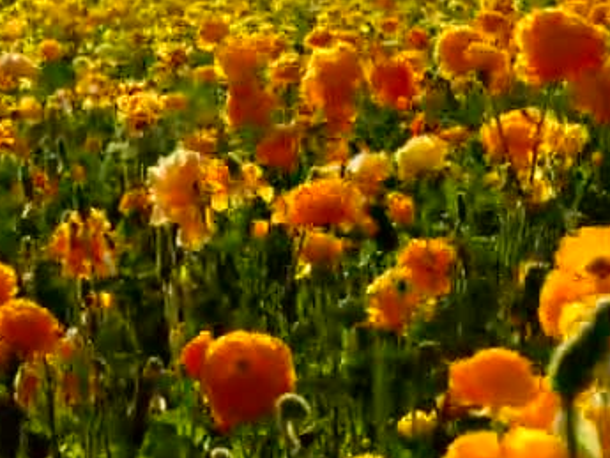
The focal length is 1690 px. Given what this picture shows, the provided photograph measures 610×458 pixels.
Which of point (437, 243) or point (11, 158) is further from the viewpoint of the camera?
point (11, 158)

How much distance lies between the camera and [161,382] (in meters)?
2.33

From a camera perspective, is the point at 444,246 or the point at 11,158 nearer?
the point at 444,246

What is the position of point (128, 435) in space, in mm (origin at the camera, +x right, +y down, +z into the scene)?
(-237, 277, 2270)

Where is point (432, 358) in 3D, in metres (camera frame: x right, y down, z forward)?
(0.18, 0.18, 2.41)

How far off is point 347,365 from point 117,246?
897 mm

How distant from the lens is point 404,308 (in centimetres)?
246

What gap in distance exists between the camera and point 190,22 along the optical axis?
264 inches

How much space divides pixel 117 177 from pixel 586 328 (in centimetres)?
337

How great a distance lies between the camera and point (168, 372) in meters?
2.56

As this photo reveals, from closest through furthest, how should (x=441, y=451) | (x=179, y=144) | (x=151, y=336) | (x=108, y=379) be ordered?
(x=441, y=451) < (x=108, y=379) < (x=151, y=336) < (x=179, y=144)

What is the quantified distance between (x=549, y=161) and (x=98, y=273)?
1.24m

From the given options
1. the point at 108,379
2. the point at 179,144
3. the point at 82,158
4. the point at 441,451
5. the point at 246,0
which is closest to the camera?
the point at 441,451

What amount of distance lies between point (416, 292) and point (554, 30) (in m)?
0.56

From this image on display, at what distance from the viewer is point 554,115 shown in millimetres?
4095

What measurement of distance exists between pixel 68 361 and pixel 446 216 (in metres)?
1.66

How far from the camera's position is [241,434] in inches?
95.9

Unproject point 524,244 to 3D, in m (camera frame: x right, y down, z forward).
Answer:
(0.44, 0.03, 3.35)

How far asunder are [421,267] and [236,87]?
1072mm

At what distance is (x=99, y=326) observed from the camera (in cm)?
265

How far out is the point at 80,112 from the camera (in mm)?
5236

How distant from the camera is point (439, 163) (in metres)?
3.35
